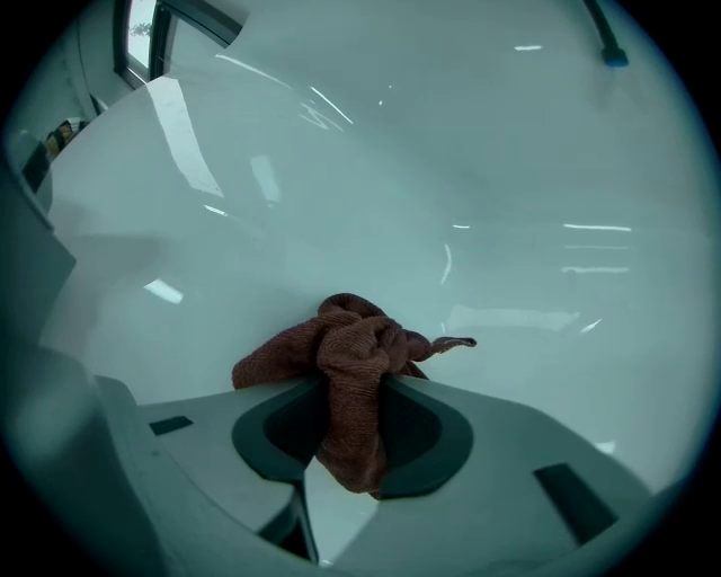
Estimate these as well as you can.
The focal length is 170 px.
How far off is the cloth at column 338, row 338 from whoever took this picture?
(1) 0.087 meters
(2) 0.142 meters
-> (1)
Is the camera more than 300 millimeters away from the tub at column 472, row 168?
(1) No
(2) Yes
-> (1)
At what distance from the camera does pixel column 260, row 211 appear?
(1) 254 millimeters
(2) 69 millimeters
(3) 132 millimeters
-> (3)
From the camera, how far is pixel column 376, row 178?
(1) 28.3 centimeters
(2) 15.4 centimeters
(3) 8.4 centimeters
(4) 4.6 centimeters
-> (2)
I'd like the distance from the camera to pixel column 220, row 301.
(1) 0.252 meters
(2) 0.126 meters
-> (2)
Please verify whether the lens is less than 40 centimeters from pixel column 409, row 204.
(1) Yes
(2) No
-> (1)
